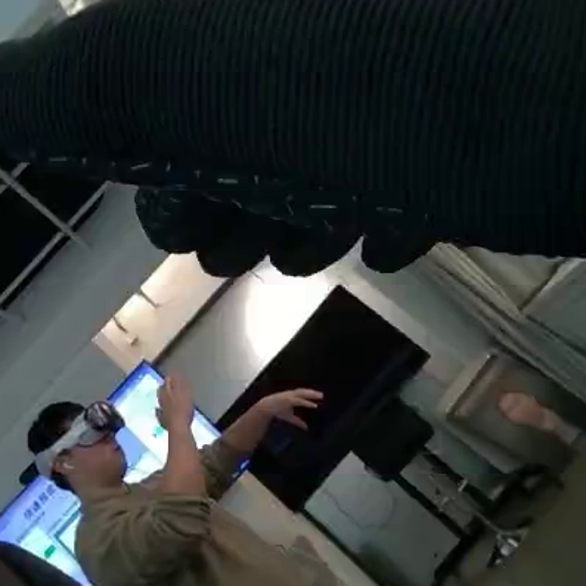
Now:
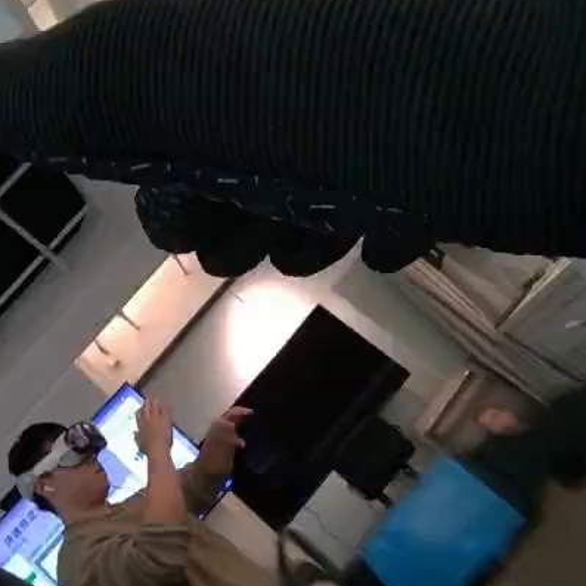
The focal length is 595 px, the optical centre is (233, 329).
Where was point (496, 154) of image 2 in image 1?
on the gripper
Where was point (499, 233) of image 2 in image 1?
on the gripper
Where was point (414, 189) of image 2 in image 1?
on the gripper
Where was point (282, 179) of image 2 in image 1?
on the gripper
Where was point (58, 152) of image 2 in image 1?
on the gripper
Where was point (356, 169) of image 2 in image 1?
on the gripper
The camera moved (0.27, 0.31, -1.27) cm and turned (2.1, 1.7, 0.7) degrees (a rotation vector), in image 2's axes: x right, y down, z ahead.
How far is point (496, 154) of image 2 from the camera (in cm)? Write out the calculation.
Same point in image 1: it moves with the camera, so can't triangulate
Depth ≈ 6.2 cm
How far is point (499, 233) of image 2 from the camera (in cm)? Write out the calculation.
Same point in image 1: it moves with the camera, so can't triangulate
Depth ≈ 6.7 cm
